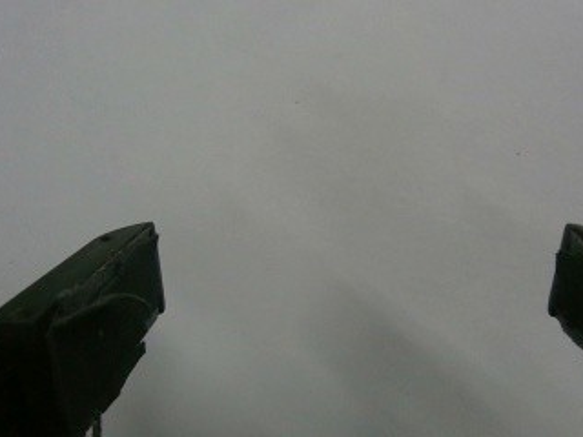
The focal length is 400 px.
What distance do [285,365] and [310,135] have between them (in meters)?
0.098

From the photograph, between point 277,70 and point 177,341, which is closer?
point 177,341

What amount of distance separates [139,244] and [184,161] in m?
0.099

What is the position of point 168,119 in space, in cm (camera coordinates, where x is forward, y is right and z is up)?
(18.6, -5.7, 4.6)

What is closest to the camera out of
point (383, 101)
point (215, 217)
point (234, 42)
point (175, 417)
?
point (175, 417)

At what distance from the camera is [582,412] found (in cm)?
12.7

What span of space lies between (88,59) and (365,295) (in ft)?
0.590

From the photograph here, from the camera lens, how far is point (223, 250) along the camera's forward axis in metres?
0.158

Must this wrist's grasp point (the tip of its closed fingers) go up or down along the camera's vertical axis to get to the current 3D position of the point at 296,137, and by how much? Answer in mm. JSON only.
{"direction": "up", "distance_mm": 45}

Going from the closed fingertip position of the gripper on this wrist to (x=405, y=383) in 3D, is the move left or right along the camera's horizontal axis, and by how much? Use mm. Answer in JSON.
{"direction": "right", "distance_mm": 24}

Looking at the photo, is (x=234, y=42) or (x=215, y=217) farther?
(x=234, y=42)

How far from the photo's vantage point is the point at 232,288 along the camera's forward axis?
152mm

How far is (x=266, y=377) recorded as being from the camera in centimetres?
13.8

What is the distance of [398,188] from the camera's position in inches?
6.51

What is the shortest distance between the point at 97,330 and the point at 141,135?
13.3cm

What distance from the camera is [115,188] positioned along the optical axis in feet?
0.566

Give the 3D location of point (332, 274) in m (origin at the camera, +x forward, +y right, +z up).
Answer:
(0.152, 0.016, -0.021)

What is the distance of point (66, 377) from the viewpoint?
0.061m

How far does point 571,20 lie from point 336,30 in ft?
0.416

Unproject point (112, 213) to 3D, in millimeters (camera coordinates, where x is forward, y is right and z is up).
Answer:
(168, -74, 2)

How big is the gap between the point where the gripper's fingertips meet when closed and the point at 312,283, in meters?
0.043

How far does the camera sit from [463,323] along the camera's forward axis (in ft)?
0.463

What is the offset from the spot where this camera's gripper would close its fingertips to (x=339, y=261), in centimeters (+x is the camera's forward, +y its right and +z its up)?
(4.2, 0.3, -0.8)

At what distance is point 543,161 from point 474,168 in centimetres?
3.2

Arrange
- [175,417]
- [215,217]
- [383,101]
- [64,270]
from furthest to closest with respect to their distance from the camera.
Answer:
[383,101] → [215,217] → [175,417] → [64,270]

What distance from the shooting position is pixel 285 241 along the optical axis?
0.158 meters

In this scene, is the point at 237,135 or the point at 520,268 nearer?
the point at 520,268
